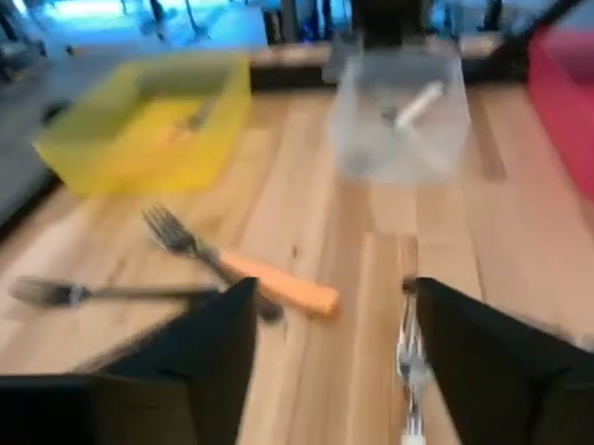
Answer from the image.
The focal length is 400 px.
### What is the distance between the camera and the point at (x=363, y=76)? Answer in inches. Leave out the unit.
20.1

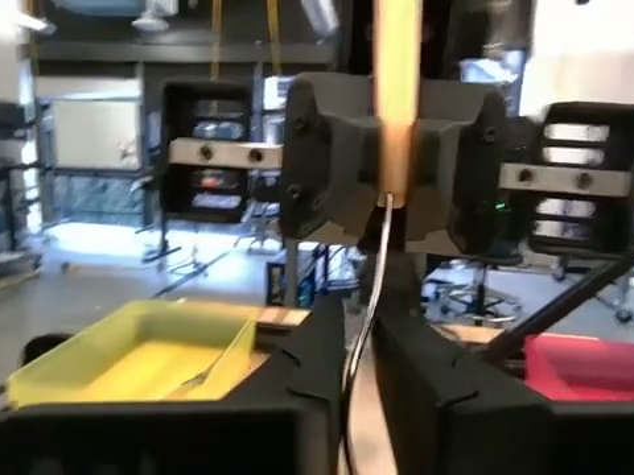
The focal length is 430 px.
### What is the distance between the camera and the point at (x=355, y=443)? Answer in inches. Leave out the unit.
14.7

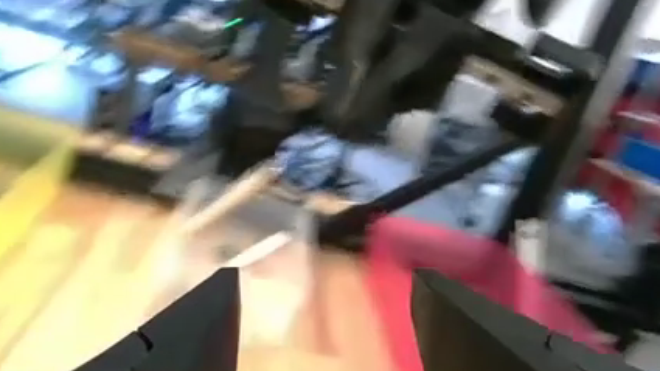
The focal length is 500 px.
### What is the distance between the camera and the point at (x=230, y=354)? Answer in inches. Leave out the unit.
3.5

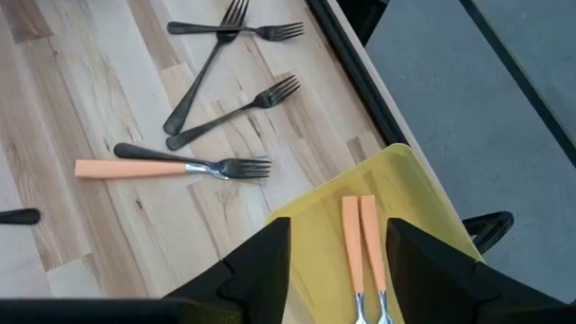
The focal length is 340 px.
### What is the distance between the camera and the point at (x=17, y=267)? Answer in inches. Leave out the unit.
13.4

